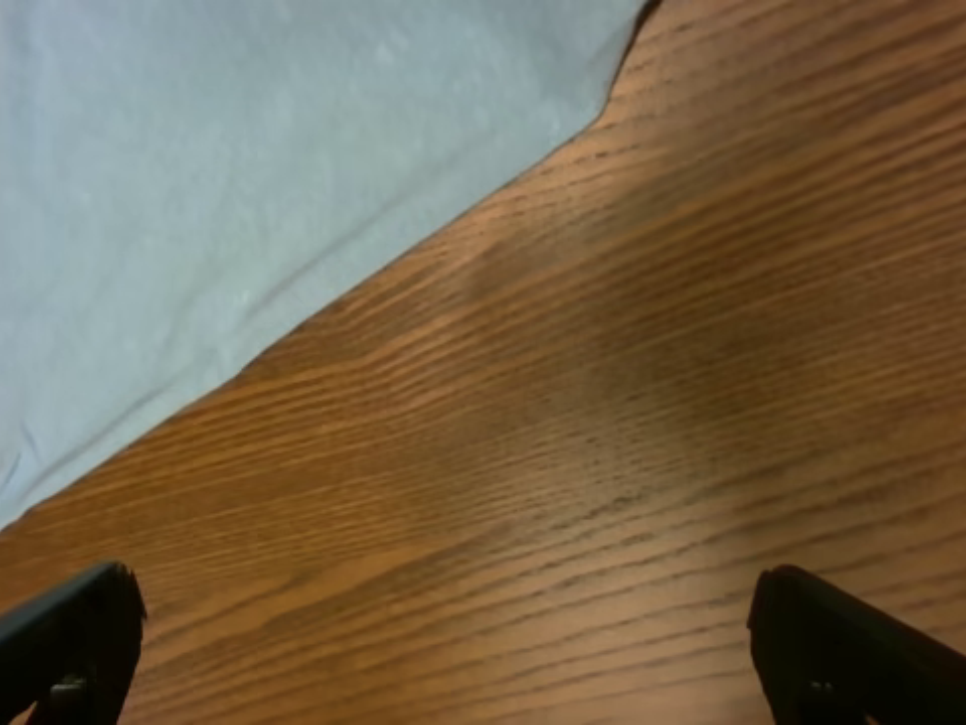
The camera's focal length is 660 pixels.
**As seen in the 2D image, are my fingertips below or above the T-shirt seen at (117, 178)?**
below

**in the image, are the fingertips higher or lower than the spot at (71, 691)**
higher

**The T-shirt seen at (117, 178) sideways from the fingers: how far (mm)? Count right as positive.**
-113

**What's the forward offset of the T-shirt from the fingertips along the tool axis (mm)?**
156

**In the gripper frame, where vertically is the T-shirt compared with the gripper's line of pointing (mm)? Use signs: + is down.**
-35

